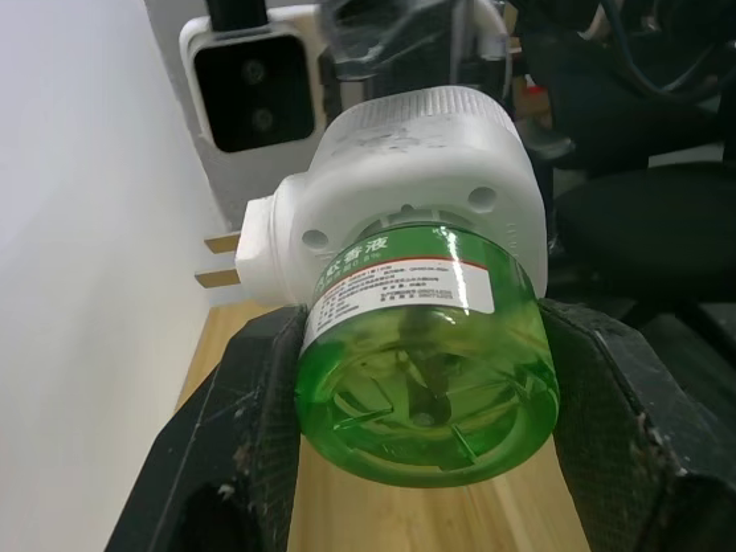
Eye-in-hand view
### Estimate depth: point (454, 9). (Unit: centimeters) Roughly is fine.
12 centimeters

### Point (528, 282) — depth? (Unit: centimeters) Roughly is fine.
9 centimeters

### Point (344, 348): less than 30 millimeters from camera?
No

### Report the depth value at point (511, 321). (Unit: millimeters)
74 millimeters

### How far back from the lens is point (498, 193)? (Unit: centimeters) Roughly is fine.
9 centimeters

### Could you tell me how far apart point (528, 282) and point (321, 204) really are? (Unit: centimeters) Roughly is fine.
4 centimeters

